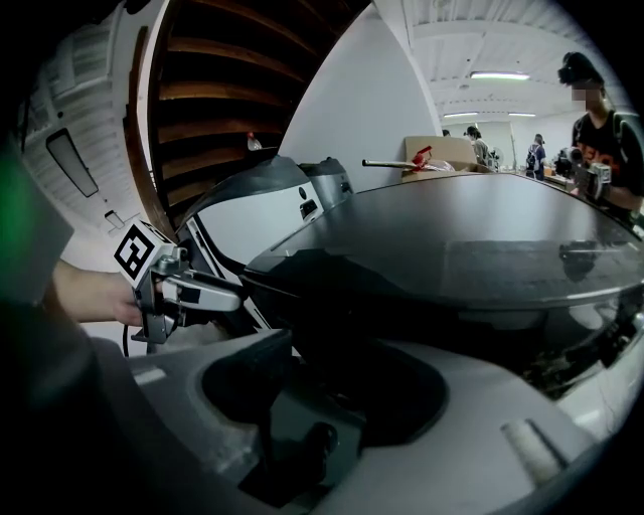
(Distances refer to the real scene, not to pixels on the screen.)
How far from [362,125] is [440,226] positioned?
152.0 centimetres

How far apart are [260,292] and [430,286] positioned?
15.8 centimetres

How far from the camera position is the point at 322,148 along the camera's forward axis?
1349 millimetres

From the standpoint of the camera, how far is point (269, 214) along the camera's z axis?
447 mm

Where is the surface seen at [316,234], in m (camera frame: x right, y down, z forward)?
(-0.008, -0.030, 0.214)

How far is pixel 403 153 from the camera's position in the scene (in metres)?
1.100

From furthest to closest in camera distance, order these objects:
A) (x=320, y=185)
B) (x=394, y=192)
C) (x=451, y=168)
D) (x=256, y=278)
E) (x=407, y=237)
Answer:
(x=320, y=185) > (x=451, y=168) > (x=394, y=192) > (x=256, y=278) > (x=407, y=237)

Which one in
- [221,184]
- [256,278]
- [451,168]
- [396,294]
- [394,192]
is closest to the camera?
[396,294]

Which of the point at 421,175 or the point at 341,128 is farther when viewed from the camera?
the point at 341,128

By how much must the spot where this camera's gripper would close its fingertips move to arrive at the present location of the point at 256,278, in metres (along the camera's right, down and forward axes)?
(-0.066, -0.029, 0.053)

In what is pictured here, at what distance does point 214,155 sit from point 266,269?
59.38 inches

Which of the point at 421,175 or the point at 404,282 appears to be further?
the point at 421,175

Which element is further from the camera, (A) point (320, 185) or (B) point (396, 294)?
(A) point (320, 185)

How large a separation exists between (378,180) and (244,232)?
1.356m

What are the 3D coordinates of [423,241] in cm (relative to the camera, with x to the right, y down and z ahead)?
(8.9, -1.3, 12.0)

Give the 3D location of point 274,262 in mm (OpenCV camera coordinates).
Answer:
(-54, 7, 167)

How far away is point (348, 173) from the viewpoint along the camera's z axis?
1.405 m

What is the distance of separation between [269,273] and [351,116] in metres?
1.617

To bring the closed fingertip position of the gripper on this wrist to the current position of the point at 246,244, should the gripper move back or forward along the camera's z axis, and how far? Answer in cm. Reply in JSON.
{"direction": "forward", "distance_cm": 35.3}

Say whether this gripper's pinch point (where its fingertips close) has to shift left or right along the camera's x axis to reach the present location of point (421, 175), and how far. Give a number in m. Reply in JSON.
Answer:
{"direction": "right", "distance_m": 0.466}

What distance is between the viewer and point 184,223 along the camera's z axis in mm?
492

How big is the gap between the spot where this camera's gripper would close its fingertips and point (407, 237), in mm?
115

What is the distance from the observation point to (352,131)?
1155mm

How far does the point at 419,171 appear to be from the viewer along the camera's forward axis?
614mm

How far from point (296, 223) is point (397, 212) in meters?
0.390

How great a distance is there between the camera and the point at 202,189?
114.2 centimetres

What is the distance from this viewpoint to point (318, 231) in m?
0.226
